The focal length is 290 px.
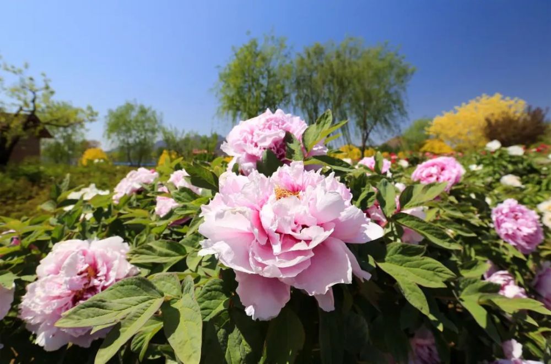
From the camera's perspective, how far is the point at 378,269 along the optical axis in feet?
2.47

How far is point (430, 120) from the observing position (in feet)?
98.9

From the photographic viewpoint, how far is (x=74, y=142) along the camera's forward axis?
3141 centimetres

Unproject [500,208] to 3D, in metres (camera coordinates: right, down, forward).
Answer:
(1.01, 0.12, 1.31)

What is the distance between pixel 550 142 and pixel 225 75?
16228mm

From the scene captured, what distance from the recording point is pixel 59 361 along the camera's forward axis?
0.69 m

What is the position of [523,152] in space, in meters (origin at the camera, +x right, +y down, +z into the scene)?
(2.34, -0.28, 2.75)

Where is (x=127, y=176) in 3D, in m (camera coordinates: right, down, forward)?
(-0.68, -0.03, 1.35)

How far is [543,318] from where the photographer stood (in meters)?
0.96

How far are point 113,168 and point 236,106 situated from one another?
1295 centimetres

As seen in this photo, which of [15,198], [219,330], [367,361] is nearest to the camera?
[219,330]

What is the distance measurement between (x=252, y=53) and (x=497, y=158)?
17.9 meters

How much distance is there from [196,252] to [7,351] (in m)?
0.58

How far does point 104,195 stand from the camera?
1.06 meters

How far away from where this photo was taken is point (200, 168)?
70 cm

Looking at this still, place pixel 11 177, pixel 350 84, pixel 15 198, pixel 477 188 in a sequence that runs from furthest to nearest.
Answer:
pixel 350 84 → pixel 11 177 → pixel 15 198 → pixel 477 188

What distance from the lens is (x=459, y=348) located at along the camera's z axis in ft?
2.52

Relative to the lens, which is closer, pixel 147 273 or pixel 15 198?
pixel 147 273

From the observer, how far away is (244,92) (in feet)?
59.7

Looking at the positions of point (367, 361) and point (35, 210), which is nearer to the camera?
point (367, 361)

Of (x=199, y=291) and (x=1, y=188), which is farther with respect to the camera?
(x=1, y=188)

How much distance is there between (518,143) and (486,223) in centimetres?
1000

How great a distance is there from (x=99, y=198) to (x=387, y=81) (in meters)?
21.6
